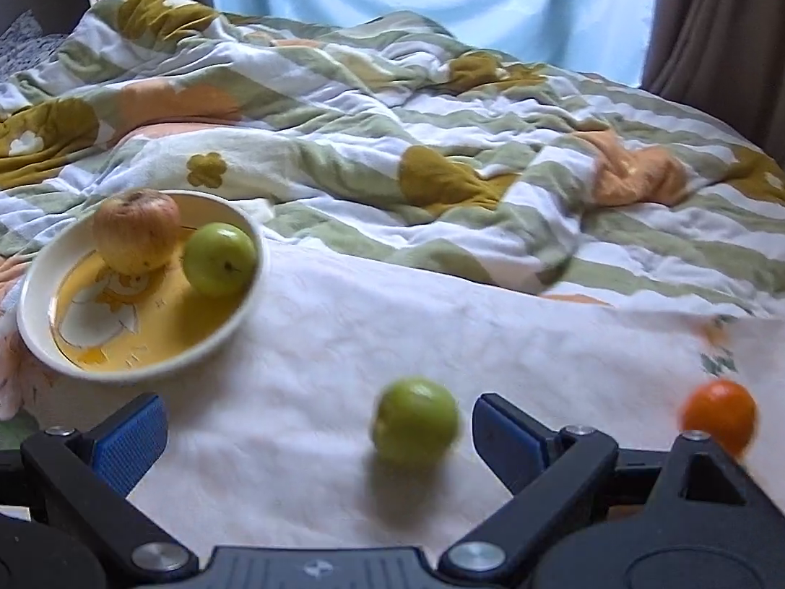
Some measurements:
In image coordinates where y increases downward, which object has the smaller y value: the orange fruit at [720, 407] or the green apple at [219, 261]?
The green apple.
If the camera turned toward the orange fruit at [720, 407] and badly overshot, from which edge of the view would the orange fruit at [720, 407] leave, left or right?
Left.
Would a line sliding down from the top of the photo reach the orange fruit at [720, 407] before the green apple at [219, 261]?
No.
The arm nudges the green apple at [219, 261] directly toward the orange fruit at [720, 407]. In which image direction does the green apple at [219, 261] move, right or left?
Right.
